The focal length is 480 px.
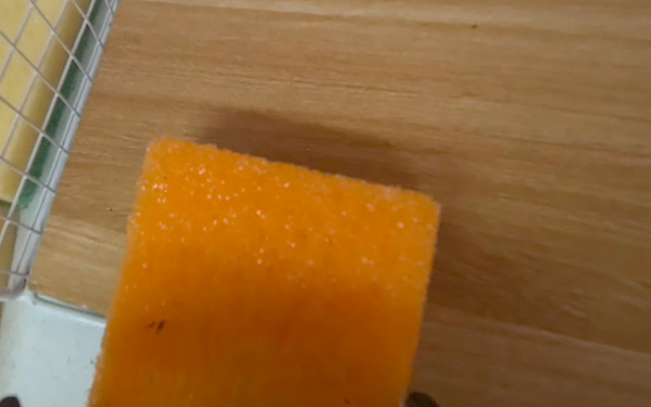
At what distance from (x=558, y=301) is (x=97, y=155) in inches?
5.05

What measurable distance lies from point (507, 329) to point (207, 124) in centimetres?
9.2

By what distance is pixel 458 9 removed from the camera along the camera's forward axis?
0.153 metres

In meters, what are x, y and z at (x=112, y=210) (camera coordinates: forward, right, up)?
(0.136, -0.064, -0.003)

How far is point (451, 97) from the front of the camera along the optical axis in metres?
0.146

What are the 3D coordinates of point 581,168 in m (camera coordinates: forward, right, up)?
(0.141, 0.062, 0.009)

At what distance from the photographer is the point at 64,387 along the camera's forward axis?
0.448 ft

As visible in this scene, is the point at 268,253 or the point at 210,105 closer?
the point at 268,253

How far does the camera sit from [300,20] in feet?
0.497

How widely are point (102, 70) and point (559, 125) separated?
135 millimetres

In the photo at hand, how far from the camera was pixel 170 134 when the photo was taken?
0.142 metres

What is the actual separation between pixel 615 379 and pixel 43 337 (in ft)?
0.489

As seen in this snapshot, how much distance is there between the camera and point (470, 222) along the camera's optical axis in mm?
137

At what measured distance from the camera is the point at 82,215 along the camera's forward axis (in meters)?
0.135

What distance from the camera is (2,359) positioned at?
0.138 meters

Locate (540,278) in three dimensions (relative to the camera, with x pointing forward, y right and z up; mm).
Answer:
(135, 49, -16)

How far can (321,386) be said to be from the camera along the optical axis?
0.107 metres

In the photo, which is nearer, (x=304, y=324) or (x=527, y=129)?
(x=304, y=324)

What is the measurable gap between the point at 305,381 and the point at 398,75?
0.085m

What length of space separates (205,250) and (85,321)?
5.8 cm
